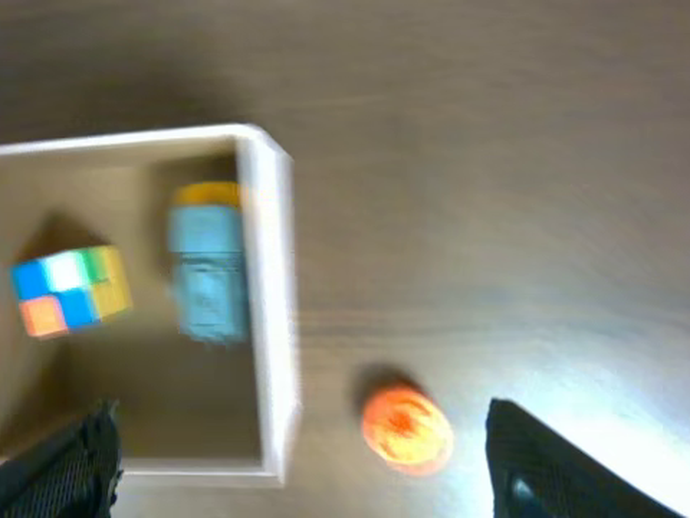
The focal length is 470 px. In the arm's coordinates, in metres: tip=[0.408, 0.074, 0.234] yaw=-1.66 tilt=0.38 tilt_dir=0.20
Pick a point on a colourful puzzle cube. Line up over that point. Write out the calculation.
Colourful puzzle cube: at (69, 285)
Spot straight below the gripper: (331, 283)
Gap right in the picture ≈ -0.171 m
Gap up in the picture ≈ 0.001 m
Picture right, in the arm's axes = (cos(yaw), sin(yaw)) = (cos(-1.66), sin(-1.66)) = (-0.089, -0.996)
Picture up, in the arm's axes = (-sin(yaw), cos(yaw)) = (0.996, -0.089)
Move = gap right × picture right + gap up × picture up = -0.171 × (-0.089, -0.996) + 0.001 × (0.996, -0.089) = (0.016, 0.170) m
Goal = tip + move = (0.408, 0.074) + (0.016, 0.170) = (0.424, 0.244) m
Length of the move = √(0.016² + 0.170²) = 0.171 m
Already lined up (within 0.02 m)? 0.171 ≥ 0.02, so no
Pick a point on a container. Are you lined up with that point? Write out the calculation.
Container: at (75, 193)
Spot straight below the gripper: (331, 283)
Gap right in the picture ≈ -0.196 m
Gap up in the picture ≈ 0.065 m
Picture right, in the arm's axes = (cos(yaw), sin(yaw)) = (cos(-1.66), sin(-1.66)) = (-0.089, -0.996)
Picture up, in the arm's axes = (-sin(yaw), cos(yaw)) = (0.996, -0.089)
Move = gap right × picture right + gap up × picture up = -0.196 × (-0.089, -0.996) + 0.065 × (0.996, -0.089) = (0.082, 0.189) m
Goal = tip + move = (0.408, 0.074) + (0.082, 0.189) = (0.490, 0.263) m
Length of the move = √(0.082² + 0.189²) = 0.206 m
Lined up (within 0.02 m)? 0.206 ≥ 0.02, so no
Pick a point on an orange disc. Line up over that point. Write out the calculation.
Orange disc: at (407, 432)
Spot straight below the gripper: (331, 283)
Gap right in the picture ≈ 0.053 m
Gap up in the picture ≈ -0.098 m
Picture right, in the arm's axes = (cos(yaw), sin(yaw)) = (cos(-1.66), sin(-1.66)) = (-0.089, -0.996)
Picture up, in the arm's axes = (-sin(yaw), cos(yaw)) = (0.996, -0.089)
Move = gap right × picture right + gap up × picture up = 0.053 × (-0.089, -0.996) + (-0.098) × (0.996, -0.089) = (-0.102, -0.044) m
Goal = tip + move = (0.408, 0.074) + (-0.102, -0.044) = (0.306, 0.030) m
Length of the move = √((-0.102)² + (-0.044)²) = 0.111 m
Already lined up (within 0.02 m)? 0.111 ≥ 0.02, so no
